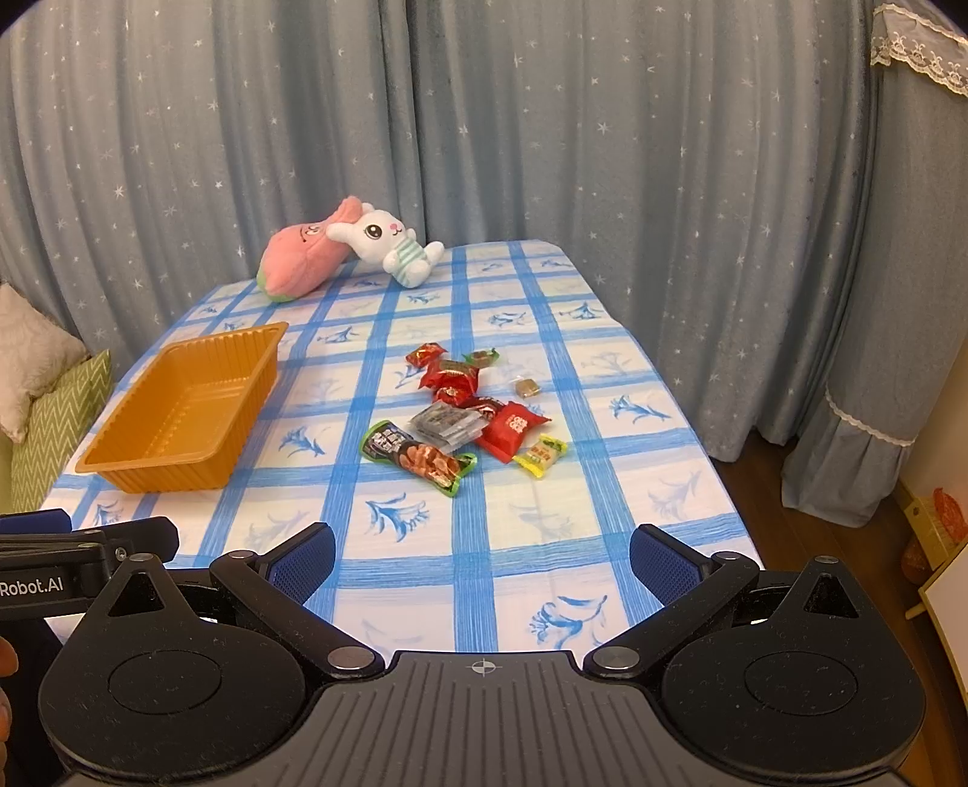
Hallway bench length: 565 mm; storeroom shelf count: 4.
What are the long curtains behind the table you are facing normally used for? Blocking light and giving privacy
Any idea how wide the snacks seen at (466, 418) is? 4.2 centimeters
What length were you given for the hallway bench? 565 mm
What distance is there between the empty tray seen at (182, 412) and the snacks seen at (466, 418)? 41.3 centimeters
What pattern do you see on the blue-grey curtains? The curtains are dotted with small white stars.
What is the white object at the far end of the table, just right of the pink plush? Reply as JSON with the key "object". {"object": "plush bunny toy"}
